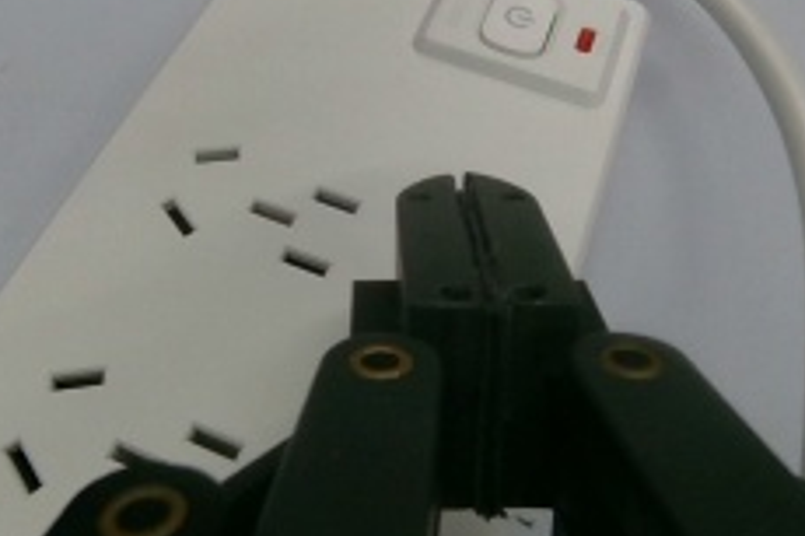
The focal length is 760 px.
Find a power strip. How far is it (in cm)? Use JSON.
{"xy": [390, 61], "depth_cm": 14.9}
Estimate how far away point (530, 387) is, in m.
0.078
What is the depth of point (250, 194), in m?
0.132
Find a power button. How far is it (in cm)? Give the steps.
Location: (523, 8)
Edge pixels: (486, 9), (549, 30)
Size in pixels = √((549 − 486)² + (30 − 9)²) = 66 px
True size ≈ 1.3 cm
Distance = focal length × true size ÷ size in pixels = 760 × 1.3 ÷ 66 = 15.0 cm
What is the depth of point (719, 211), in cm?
16.4
